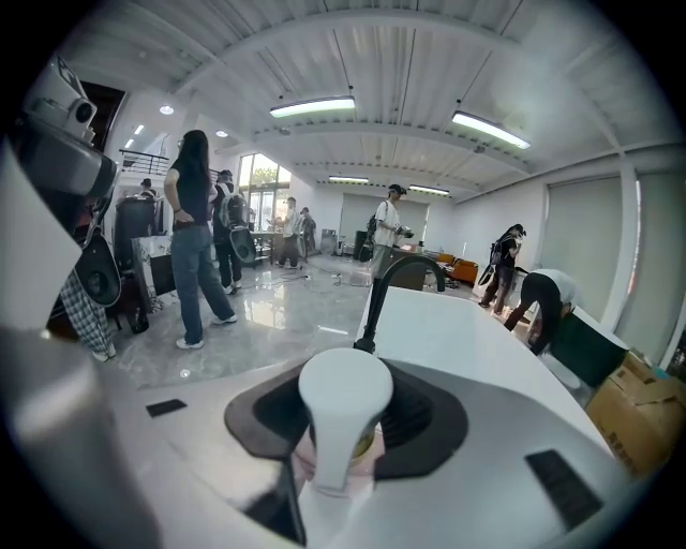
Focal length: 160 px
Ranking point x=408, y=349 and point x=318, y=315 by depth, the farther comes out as point x=318, y=315.
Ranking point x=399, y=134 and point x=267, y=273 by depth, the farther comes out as point x=267, y=273.
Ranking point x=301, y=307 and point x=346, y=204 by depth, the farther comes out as point x=346, y=204.
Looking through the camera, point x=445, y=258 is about 17.7ft away.
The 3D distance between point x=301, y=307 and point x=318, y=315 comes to 1.0ft.
